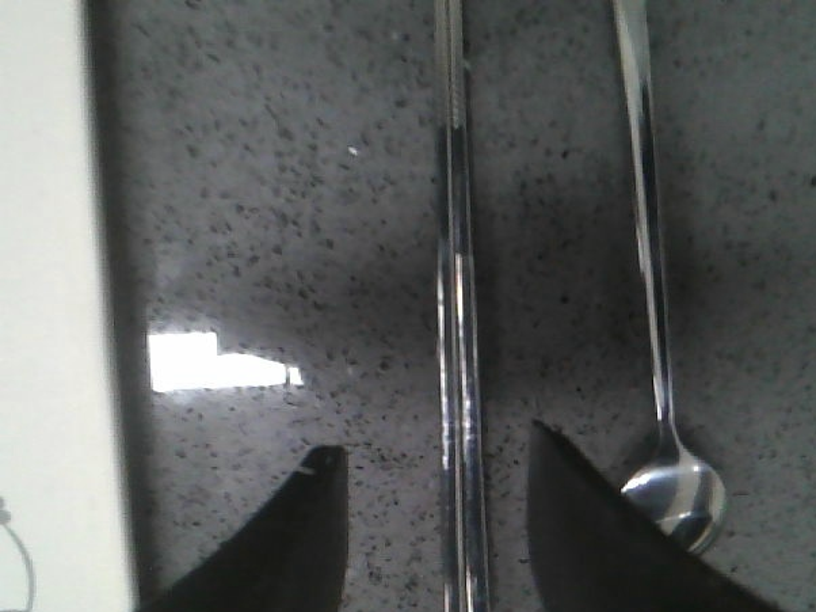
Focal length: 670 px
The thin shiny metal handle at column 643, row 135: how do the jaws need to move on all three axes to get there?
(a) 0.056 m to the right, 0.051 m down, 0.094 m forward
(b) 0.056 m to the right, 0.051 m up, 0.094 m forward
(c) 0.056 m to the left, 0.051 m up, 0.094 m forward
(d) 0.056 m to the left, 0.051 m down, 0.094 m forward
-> b
